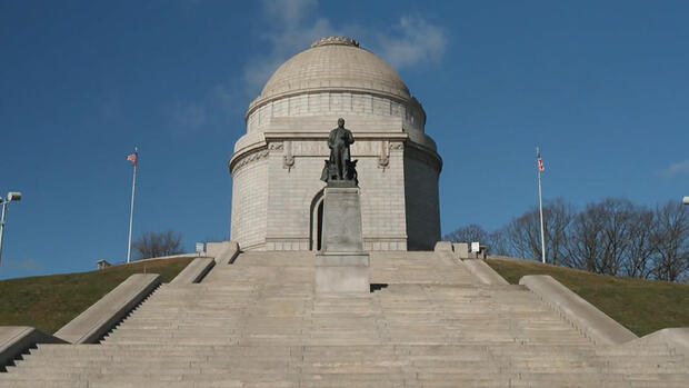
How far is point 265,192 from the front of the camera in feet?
141

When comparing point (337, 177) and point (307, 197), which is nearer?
point (337, 177)

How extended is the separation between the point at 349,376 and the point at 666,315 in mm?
11634

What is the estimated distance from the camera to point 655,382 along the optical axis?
43.0 ft

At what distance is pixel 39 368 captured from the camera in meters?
13.7

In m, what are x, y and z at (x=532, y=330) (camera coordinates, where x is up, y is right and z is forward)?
(-3.34, 4.60, 17.59)

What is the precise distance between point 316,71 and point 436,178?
10485mm

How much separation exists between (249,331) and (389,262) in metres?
12.2

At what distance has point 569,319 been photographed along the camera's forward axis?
18141mm

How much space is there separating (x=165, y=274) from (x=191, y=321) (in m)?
10.6

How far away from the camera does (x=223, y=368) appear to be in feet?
44.3

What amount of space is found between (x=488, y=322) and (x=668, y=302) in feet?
23.9

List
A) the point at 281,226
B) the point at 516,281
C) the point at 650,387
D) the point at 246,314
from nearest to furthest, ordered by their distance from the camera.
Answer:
the point at 650,387 → the point at 246,314 → the point at 516,281 → the point at 281,226

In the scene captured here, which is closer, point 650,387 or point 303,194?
point 650,387

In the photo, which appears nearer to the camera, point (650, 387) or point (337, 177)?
point (650, 387)

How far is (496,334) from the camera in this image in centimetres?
1717

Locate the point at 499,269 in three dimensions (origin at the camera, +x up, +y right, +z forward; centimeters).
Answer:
(-323, 663, 3081)

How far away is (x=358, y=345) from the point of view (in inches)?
576

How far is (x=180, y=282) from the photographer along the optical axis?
2308cm

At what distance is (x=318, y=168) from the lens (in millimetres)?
40156

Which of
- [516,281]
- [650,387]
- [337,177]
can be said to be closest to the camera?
[650,387]

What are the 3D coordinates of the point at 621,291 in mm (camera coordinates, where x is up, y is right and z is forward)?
(-3145, 8917, 23156)

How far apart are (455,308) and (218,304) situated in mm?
6441
